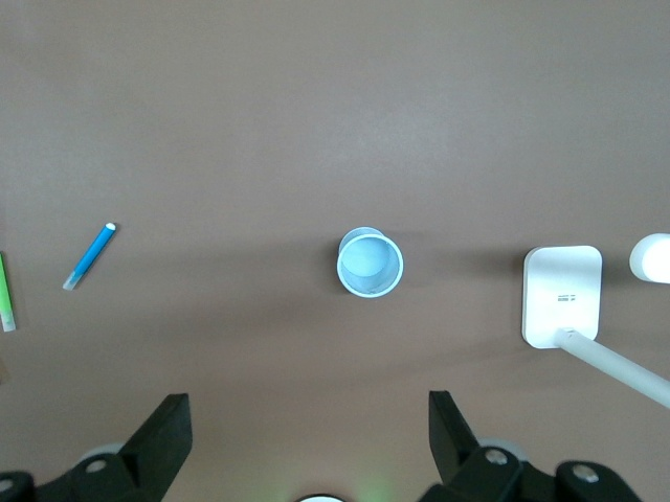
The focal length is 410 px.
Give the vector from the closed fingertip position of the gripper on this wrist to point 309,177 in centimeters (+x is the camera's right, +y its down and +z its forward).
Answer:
(-3.3, -17.7, 46.7)

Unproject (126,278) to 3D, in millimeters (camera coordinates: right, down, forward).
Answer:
(-344, 42, 656)

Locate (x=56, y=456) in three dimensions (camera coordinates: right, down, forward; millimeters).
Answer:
(-495, 359, 707)

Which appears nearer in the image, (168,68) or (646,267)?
(646,267)

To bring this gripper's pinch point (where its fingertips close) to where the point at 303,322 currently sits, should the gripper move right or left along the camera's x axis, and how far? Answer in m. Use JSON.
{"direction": "left", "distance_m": 0.046}

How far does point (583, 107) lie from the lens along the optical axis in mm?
613

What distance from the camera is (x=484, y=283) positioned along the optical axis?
2.153 feet

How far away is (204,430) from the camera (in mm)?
698

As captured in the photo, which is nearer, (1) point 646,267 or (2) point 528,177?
(1) point 646,267

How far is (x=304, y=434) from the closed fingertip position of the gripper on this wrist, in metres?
0.595

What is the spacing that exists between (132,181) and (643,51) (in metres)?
0.801

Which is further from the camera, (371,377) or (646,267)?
(371,377)

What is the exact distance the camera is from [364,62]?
0.604 metres

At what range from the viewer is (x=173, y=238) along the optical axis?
2.117 feet

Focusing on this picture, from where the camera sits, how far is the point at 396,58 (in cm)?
60.3

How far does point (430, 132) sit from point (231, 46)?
1.068 ft

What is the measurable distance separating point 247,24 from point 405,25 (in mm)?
234

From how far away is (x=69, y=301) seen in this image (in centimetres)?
66.2

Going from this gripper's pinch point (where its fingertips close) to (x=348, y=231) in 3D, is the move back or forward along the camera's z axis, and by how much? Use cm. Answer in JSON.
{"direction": "forward", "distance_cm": 48.0}

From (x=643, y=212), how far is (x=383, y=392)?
0.510m

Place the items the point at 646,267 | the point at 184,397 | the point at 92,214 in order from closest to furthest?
the point at 184,397, the point at 646,267, the point at 92,214

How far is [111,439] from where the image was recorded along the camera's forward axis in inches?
27.61

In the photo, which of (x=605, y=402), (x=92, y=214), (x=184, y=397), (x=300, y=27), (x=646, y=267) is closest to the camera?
(x=184, y=397)

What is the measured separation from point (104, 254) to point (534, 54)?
2.418 ft

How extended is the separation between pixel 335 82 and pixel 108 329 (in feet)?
1.785

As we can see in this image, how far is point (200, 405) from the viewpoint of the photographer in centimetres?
69.0

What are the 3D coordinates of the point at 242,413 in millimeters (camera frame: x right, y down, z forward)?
(-163, 277, 693)
